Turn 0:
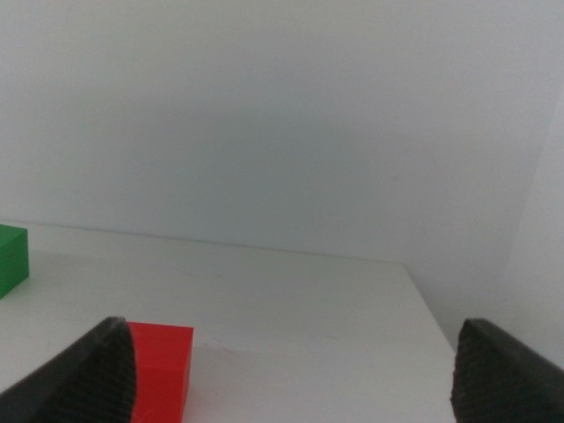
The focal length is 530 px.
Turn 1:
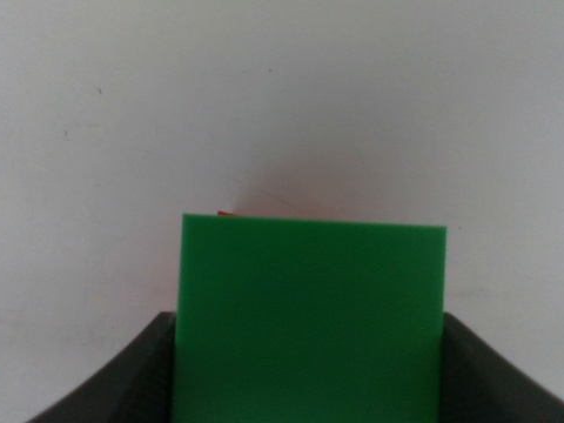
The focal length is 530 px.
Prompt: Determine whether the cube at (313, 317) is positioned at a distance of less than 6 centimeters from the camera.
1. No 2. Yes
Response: 1

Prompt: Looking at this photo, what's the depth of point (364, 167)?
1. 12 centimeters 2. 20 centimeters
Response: 2

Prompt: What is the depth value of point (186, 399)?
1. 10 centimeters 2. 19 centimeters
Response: 1

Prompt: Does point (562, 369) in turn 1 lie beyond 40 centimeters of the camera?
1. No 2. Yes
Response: 1

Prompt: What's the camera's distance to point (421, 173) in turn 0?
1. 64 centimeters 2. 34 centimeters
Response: 1

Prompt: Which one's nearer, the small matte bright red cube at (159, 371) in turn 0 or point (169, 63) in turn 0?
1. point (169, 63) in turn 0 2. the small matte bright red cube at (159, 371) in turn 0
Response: 2

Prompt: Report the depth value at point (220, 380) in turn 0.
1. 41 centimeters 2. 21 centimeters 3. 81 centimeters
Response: 1

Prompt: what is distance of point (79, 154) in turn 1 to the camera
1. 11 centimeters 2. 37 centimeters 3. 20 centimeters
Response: 3

